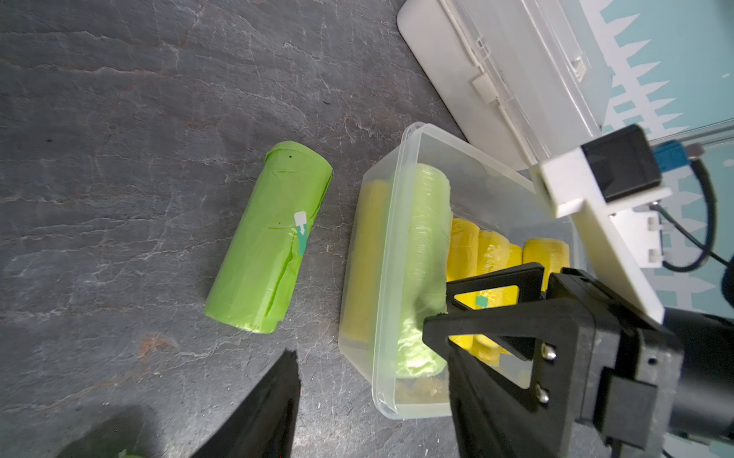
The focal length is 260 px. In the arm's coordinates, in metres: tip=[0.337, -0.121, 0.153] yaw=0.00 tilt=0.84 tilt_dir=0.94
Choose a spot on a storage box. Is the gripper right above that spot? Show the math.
Storage box: at (510, 58)
Going straight down, the gripper lands at: (276, 315)
Error right in the picture ≈ 0.201 m
Error up in the picture ≈ 0.239 m
Picture right, in the arm's axes = (cos(yaw), sin(yaw)) = (cos(0.00), sin(0.00)) = (1.000, 0.000)
Picture up, in the arm's axes = (-sin(yaw), cos(yaw)) = (0.000, 1.000)
Move = error right × picture right + error up × picture up = 0.201 × (1.000, 0.000) + 0.239 × (0.000, 1.000) = (0.201, 0.239) m
New position = tip + move = (0.337, -0.121) + (0.201, 0.239) = (0.538, 0.118) m
Distance to move = √(0.201² + 0.239²) = 0.312 m
Lined up (within 0.02 m)? 0.312 ≥ 0.02, so no
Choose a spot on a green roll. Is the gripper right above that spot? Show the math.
Green roll: at (250, 293)
Going straight down, the gripper lands at: (276, 315)
Error right in the picture ≈ -0.028 m
Error up in the picture ≈ 0.020 m
Picture right, in the arm's axes = (cos(yaw), sin(yaw)) = (cos(0.00), sin(0.00)) = (1.000, 0.000)
Picture up, in the arm's axes = (-sin(yaw), cos(yaw)) = (0.000, 1.000)
Move = error right × picture right + error up × picture up = -0.028 × (1.000, 0.000) + 0.020 × (0.000, 1.000) = (-0.028, 0.020) m
New position = tip + move = (0.337, -0.121) + (-0.028, 0.020) = (0.309, -0.101) m
Distance to move = √((-0.028)² + 0.020²) = 0.034 m
Lined up (within 0.02 m)? 0.034 ≥ 0.02, so no
